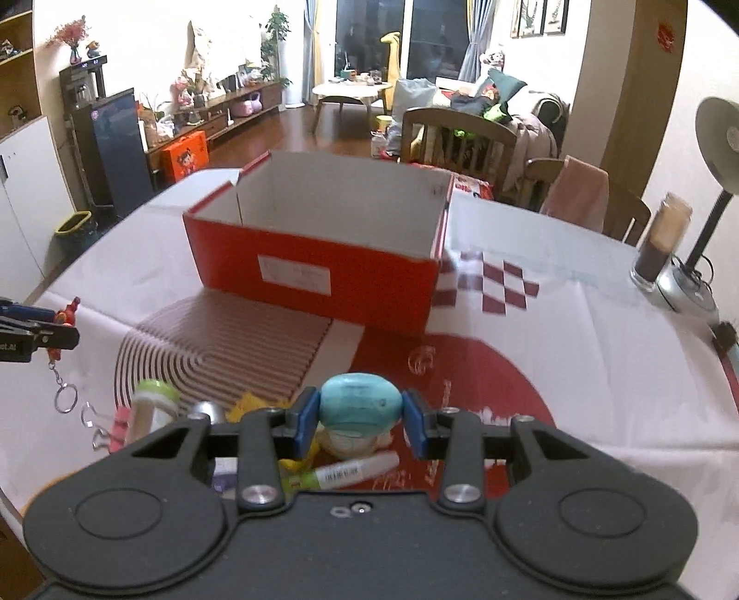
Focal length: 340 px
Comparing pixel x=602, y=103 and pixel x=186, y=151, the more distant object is pixel x=186, y=151.
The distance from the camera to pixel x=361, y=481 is 25 cm.
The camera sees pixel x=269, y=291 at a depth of 38 cm.
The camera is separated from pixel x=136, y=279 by 41 cm.
